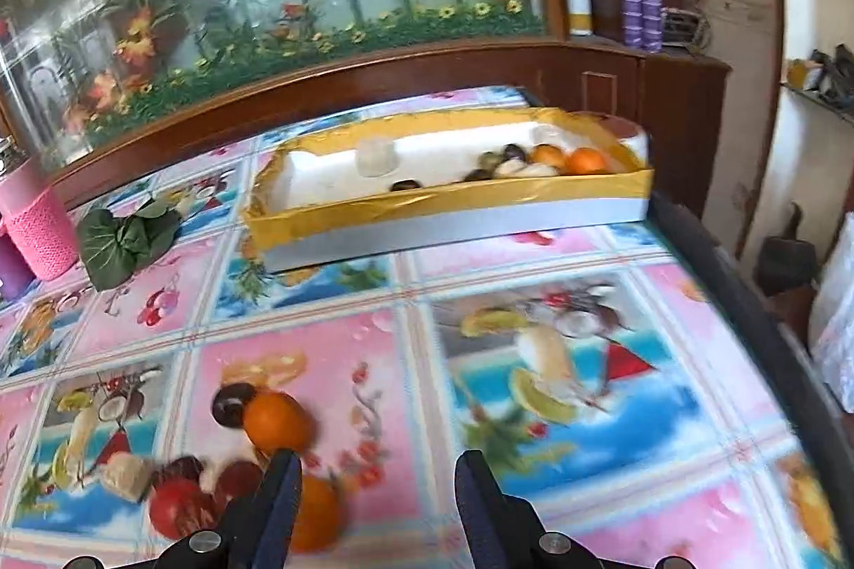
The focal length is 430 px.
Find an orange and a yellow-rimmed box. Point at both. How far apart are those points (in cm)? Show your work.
Orange: at (274, 421), depth ~ 18.5 cm
Yellow-rimmed box: at (313, 210), depth ~ 26.0 cm
Offset across the image ~ 11.9 cm
Depth offset = 26.0 - 18.5 = 7.5 cm
Total distance = sqrt(offset across the image**2 + depth offset**2) = sqrt(11.9**2 + 7.5**2) = 14.1 cm
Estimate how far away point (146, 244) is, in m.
0.378
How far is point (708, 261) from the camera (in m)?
0.223
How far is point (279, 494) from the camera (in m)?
0.095
